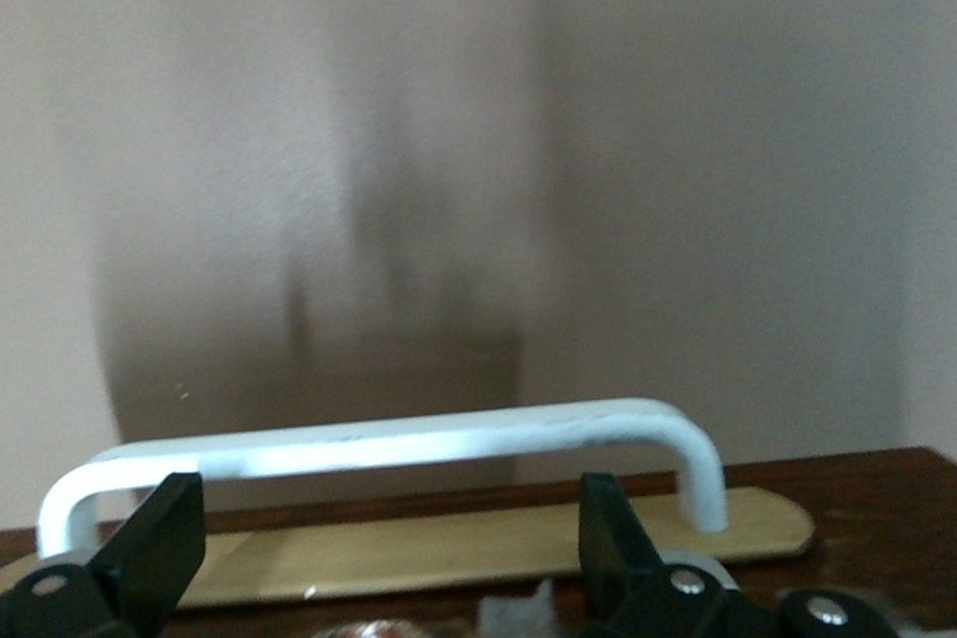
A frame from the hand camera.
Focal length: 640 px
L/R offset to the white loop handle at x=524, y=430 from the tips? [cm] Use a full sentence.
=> The left-right offset of the white loop handle at x=524, y=430 with respect to the end effector is 3.4 centimeters to the right.
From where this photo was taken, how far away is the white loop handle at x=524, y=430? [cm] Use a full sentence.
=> From the viewpoint of this photo, the white loop handle at x=524, y=430 is 16.4 centimeters away.
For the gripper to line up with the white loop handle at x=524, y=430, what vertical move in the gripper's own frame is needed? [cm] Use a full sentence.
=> To line the gripper up with the white loop handle at x=524, y=430 in its own frame, it must move 1.6 centimeters up.
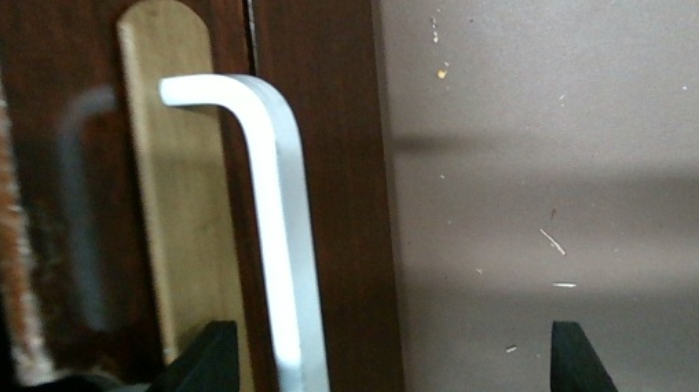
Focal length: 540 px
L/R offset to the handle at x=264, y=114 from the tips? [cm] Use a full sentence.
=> The left-right offset of the handle at x=264, y=114 with respect to the end effector is 2.9 centimeters to the left.
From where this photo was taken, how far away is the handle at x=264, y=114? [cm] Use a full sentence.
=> From the viewpoint of this photo, the handle at x=264, y=114 is 12.8 centimeters away.
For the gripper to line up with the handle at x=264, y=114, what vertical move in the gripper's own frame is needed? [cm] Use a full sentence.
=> To line the gripper up with the handle at x=264, y=114 in its own frame, it must move 7.0 centimeters up.
